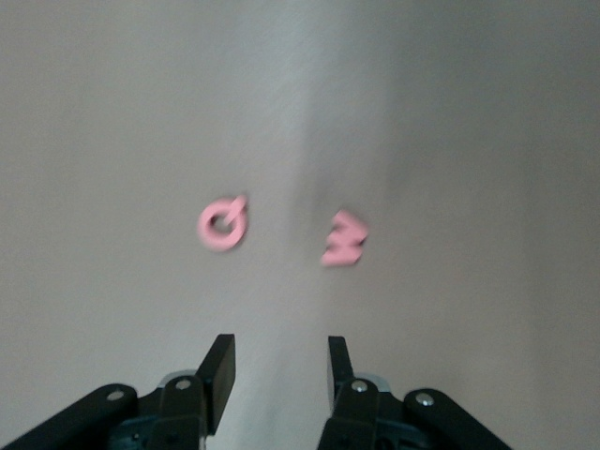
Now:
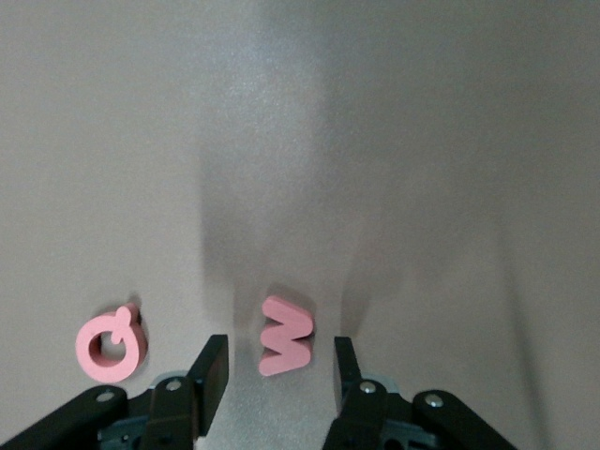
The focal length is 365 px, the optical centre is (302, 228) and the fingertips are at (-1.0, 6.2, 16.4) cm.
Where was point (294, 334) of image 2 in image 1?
[352, 238]
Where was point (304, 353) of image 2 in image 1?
[356, 253]
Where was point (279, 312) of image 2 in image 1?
[344, 222]
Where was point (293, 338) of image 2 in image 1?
[351, 242]
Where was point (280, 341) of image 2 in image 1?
[341, 243]
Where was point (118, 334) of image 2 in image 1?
[229, 218]
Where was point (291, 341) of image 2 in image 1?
[348, 244]
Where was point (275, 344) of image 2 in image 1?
[336, 244]
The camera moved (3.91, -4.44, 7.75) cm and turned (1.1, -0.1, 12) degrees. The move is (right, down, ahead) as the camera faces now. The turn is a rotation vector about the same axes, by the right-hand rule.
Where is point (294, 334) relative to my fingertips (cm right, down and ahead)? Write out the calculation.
Same point in image 1: (352, 238)
Lens distortion: small
Without the rotation = (352, 238) rotated by (-1.1, 0.1, -12) degrees = (354, 234)
Parallax in y = 234 - 334 = -100 px
Pixels from centre = 234 - 228 = 6 px
Depth = (focal length * move down - pixels from centre * move ahead) / parallax = (365 * (-4.44) - 6 * 7.75) / (-100) = (-1620.6 - 46.5) / (-100) = -1667.1 / (-100) = 16.7 cm
Right of the camera = (x - centre x) * depth / focal length = (294 - 302) * 16.7 / 365 = -0.4 cm
Down from the camera = (y - centre y) * depth / focal length = (334 - 228) * 16.7 / 365 = 4.8 cm
From the fingertips = (right, down, depth) - fingertips = (-0.4, 4.8, 16.7) - (-1.0, 6.2, 16.4) = (0.6, -1.4, 0.3) cm
Between the fingers? maybe
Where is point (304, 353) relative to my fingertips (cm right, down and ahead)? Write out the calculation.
Same point in image 1: (356, 253)
Lens distortion: small
Without the rotation = (356, 253) rotated by (-1.1, 0.1, -12) degrees = (361, 248)
Parallax in y = 248 - 353 = -105 px
Pixels from centre = 248 - 228 = 20 px
Depth = (focal length * move down - pixels from centre * move ahead) / parallax = (365 * (-4.44) - 20 * 7.75) / (-105) = (-1620.6 - 155) / (-105) = -1775.6 / (-105) = 16.9 cm
Right of the camera = (x - centre x) * depth / focal length = (304 - 302) * 16.9 / 365 = 0.1 cm
Down from the camera = (y - centre y) * depth / focal length = (353 - 228) * 16.9 / 365 = 5.8 cm
From the fingertips = (right, down, depth) - fingertips = (0.1, 5.8, 16.9) - (-1.0, 6.2, 16.4) = (1.1, -0.4, 0.5) cm
Between the fingers? maybe
